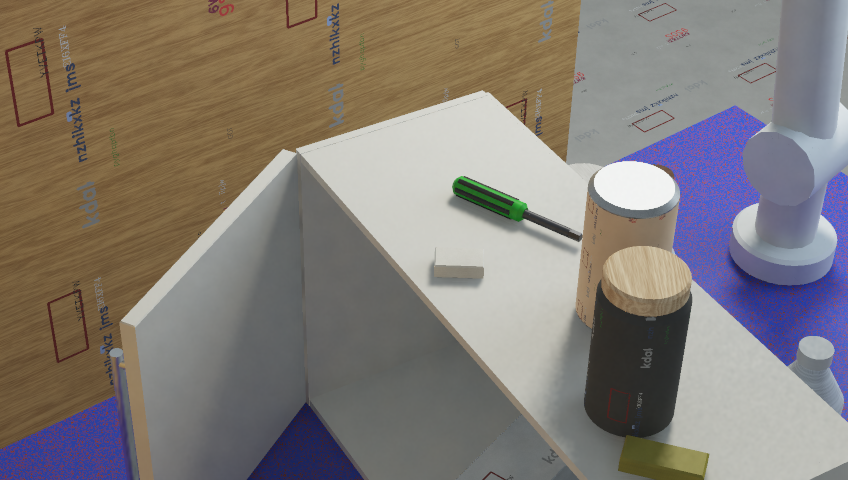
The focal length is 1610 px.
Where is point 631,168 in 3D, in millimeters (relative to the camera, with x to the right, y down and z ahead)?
(151, -52, 1172)

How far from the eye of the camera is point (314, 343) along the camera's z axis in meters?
1.528

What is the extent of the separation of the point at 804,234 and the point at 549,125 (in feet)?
2.084

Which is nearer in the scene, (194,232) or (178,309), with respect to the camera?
(178,309)

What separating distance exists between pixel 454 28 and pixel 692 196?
0.405 m

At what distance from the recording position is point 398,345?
1.592 meters

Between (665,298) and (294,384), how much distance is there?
1.867 feet

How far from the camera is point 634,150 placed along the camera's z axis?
3.254 metres

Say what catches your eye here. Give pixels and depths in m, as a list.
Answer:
- jar (638, 341): 1.065 m
- screwdriver (506, 205): 1.311 m

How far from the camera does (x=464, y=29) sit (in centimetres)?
207.2

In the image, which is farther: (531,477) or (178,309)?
(531,477)

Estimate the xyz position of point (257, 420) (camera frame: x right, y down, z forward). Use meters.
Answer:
(-0.152, 0.165, 1.477)

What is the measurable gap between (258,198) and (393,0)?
2.235 ft

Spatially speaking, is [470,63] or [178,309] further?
[470,63]

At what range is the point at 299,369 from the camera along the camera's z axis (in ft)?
5.035

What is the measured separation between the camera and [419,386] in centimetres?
158.6

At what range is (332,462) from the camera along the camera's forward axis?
4.975 feet

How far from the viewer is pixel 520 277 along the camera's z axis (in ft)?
4.144
